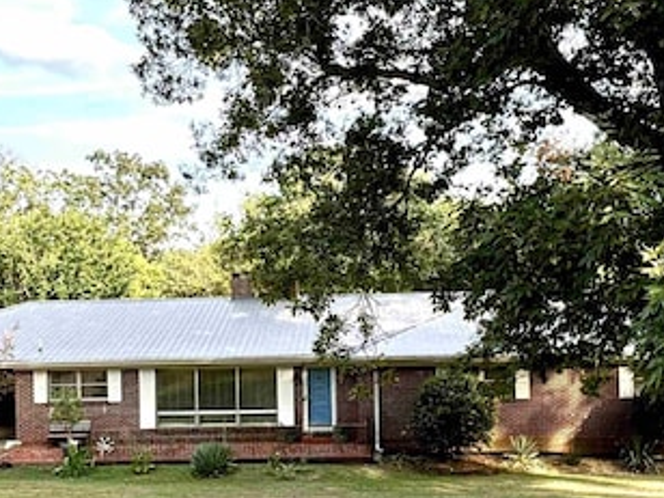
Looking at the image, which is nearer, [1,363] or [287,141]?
[287,141]

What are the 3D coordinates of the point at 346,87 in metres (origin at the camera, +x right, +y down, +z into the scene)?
(0.17, -1.95, 11.56)

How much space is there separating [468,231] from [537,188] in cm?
125

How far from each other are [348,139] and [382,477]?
26.3ft

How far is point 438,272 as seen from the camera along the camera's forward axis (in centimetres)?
1094

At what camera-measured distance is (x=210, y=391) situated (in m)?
20.7

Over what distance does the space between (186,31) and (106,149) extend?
38.1 m

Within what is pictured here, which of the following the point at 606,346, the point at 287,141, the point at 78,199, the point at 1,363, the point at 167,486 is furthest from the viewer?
the point at 78,199

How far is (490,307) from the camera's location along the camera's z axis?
9513 mm

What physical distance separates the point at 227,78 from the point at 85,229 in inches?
935

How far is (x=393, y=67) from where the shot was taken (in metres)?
11.1

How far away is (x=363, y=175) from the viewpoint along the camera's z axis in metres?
11.6

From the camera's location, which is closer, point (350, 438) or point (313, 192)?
point (313, 192)

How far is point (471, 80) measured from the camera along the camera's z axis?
945 cm

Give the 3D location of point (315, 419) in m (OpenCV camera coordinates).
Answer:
(-0.35, 3.72, 20.62)

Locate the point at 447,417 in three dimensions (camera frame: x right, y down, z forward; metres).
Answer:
(2.32, 3.38, 19.01)

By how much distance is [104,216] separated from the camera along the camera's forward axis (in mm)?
48023

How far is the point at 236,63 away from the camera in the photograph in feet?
36.4

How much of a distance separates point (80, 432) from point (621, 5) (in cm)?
1596

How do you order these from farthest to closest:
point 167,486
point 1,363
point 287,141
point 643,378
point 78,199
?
1. point 78,199
2. point 1,363
3. point 167,486
4. point 287,141
5. point 643,378

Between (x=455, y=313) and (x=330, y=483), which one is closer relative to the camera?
(x=330, y=483)

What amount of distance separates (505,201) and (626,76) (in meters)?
2.47

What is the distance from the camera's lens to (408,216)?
40.3ft
